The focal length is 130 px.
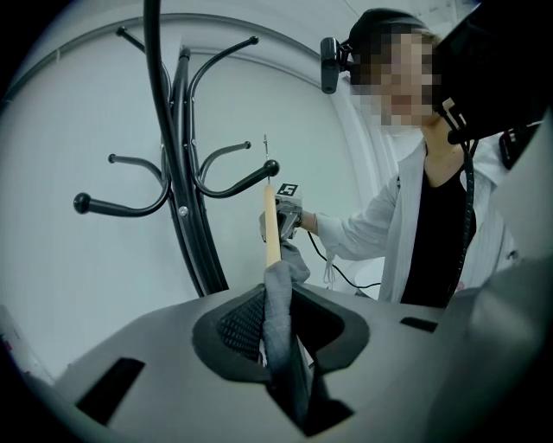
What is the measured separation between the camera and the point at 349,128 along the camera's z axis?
1199 mm

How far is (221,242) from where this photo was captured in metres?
0.593

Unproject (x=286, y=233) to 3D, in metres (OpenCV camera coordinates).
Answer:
(0.026, 0.031, 0.333)

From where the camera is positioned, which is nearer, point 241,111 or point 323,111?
point 241,111

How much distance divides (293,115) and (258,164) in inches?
22.65

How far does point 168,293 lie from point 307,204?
890 mm

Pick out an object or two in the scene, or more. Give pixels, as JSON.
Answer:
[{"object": "hanger", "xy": [271, 227]}, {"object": "grey cloth", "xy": [281, 298]}]

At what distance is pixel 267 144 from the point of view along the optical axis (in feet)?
2.397

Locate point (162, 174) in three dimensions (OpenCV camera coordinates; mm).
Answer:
(-149, -62, 134)

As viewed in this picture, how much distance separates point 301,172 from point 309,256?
592mm

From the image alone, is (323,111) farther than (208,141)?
Yes

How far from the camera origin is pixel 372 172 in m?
1.284

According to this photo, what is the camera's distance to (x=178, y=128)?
0.437 feet

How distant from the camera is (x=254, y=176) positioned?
0.161 m

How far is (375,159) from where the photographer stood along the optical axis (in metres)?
1.792

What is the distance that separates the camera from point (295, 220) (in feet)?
1.187

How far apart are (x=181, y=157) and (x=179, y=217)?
0.257ft

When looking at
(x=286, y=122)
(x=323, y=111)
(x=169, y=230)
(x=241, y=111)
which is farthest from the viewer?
(x=323, y=111)
